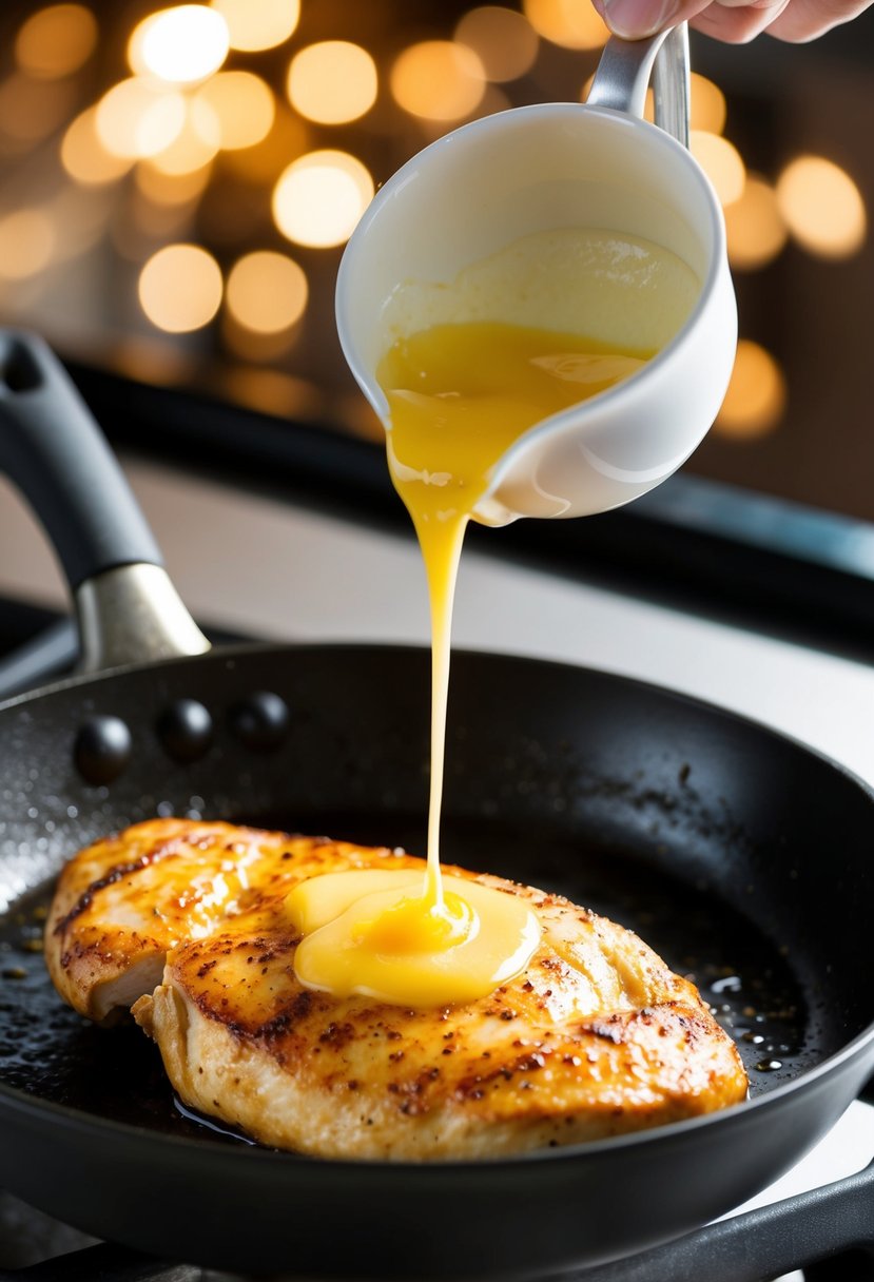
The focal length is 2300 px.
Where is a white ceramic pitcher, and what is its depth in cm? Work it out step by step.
Pixel: (560, 194)
Endpoints: (548, 105), (587, 513)
Apparent size = sqrt((587 - 548)^2 + (513 - 105)^2) = 410 px
Physical size ≈ 9.9 cm
Depth = focal length * physical size / apparent size = 2300 * 9.9 / 410 = 55.5 cm
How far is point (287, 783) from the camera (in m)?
0.707
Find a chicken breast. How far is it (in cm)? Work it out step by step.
Pixel: (369, 1050)
Endpoints: (46, 932), (743, 1096)
Apparent size = sqrt((743 - 46)^2 + (1096 - 932)^2) = 716 px
Physical size ≈ 16.7 cm
Depth = focal length * physical size / apparent size = 2300 * 16.7 / 716 = 53.6 cm
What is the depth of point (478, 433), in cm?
54.8
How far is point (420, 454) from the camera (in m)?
0.550
